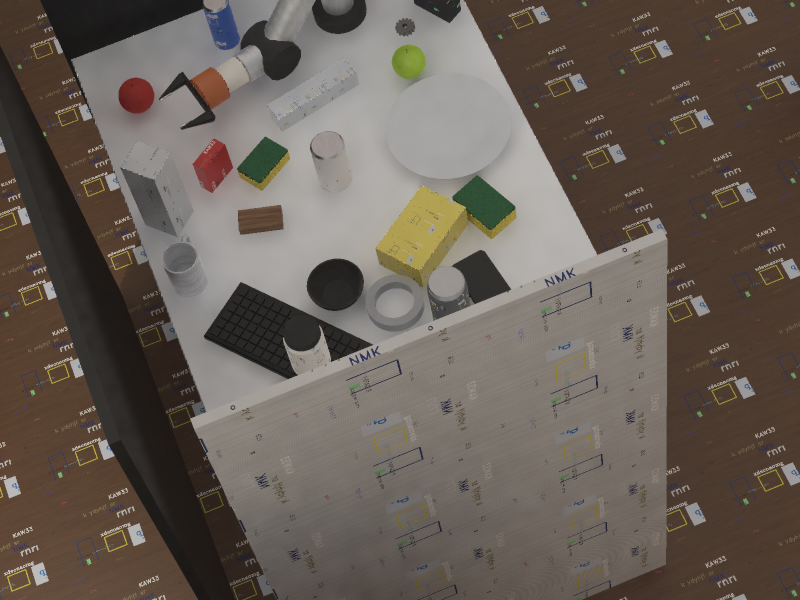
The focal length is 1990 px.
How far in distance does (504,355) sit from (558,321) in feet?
0.352

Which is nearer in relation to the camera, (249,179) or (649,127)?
(249,179)

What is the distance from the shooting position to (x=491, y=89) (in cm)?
391.3

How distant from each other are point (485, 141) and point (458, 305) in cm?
43.0

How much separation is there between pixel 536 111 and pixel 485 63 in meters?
1.066

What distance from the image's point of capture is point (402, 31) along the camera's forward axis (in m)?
4.013

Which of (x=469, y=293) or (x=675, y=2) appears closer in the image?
(x=469, y=293)

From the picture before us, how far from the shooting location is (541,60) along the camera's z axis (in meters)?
5.089

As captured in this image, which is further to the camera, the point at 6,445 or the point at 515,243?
the point at 6,445

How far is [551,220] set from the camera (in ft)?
12.375

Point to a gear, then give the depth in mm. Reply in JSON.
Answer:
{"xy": [406, 24], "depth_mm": 4023}

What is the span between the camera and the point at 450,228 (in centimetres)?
371.7

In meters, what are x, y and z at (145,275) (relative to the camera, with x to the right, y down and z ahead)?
(-0.628, -0.060, 4.916)

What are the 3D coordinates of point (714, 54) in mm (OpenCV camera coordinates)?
(795, -620, 5037)

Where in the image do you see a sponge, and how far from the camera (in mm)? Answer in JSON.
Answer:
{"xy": [485, 206], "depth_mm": 3756}

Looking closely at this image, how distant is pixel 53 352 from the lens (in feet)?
15.879

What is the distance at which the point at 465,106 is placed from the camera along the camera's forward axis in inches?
154.14

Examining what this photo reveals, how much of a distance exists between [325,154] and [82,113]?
159.0 centimetres

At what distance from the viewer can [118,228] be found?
4991 millimetres
